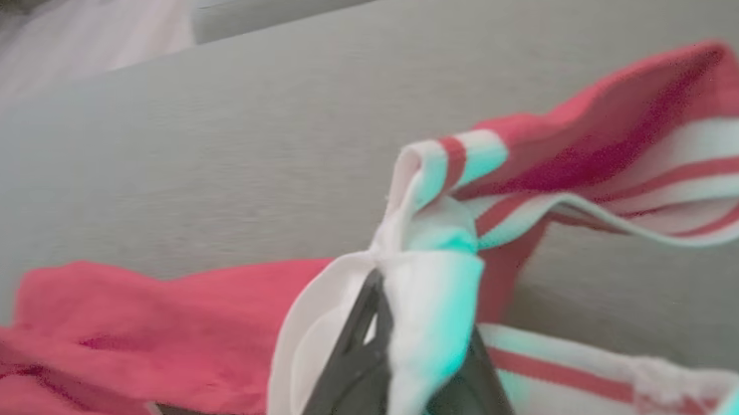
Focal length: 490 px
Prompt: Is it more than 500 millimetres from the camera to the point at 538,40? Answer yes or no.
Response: no

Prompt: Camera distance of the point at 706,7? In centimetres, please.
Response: 26.7

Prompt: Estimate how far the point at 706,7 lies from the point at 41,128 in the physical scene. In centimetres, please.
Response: 57.5

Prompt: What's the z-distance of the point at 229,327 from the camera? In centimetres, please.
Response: 23.6

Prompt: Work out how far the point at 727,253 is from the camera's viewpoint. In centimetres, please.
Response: 18.6

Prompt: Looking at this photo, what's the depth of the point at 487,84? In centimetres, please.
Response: 29.1

